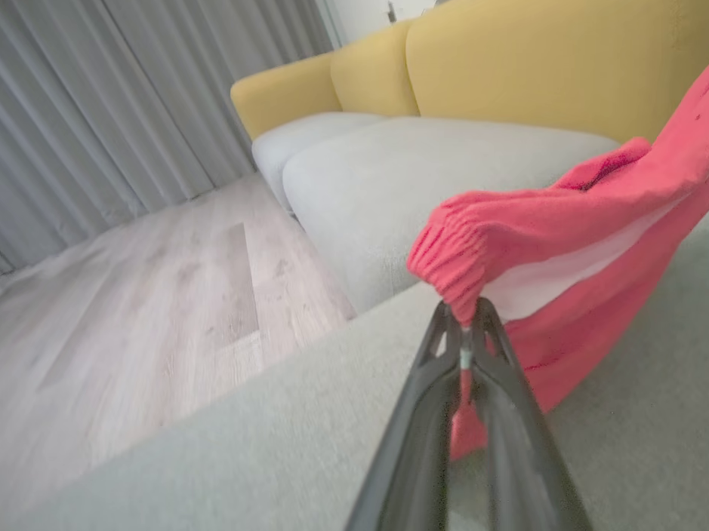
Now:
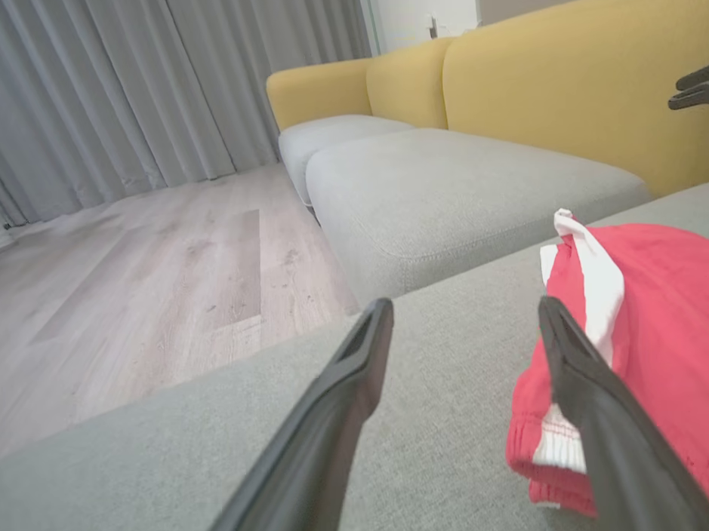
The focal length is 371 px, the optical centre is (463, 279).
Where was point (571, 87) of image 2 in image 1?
[536, 57]
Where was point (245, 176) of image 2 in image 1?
[224, 191]
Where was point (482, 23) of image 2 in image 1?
[439, 0]
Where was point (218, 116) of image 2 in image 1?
[187, 133]
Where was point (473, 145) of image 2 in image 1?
[446, 130]
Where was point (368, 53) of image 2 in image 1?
[329, 47]
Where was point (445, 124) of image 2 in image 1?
[416, 111]
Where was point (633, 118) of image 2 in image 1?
[603, 81]
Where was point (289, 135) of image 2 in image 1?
[261, 143]
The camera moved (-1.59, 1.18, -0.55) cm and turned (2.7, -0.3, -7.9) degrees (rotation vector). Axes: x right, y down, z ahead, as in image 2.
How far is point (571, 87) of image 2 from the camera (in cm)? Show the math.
Match in image 1: (536, 57)
Lens distortion: small
Corrected for the turn = (536, 57) rotated by (-2.7, 0.3, 7.9) degrees = (564, 92)
Shift in x = 564 - 571 = -7 px, too small to triangulate
Depth ~ 87.2 cm
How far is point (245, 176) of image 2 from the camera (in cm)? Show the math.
Match in image 1: (224, 191)
Lens distortion: small
Corrected for the turn = (224, 191) rotated by (-2.7, 0.3, 7.9) degrees = (242, 178)
Shift in x = 242 - 245 = -3 px, too small to triangulate
Depth ~ 274.9 cm
